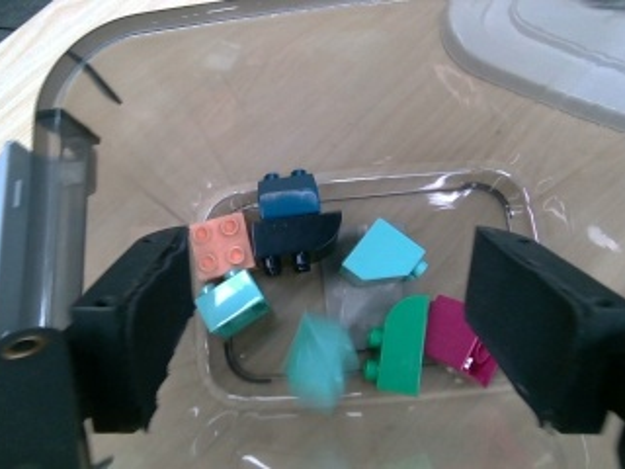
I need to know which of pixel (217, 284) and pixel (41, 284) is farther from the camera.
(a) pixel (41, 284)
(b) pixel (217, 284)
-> (b) pixel (217, 284)
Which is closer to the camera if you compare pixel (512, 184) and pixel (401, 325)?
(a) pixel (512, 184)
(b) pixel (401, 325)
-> (b) pixel (401, 325)
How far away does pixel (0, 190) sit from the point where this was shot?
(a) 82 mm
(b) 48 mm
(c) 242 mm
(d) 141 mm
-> (d) 141 mm
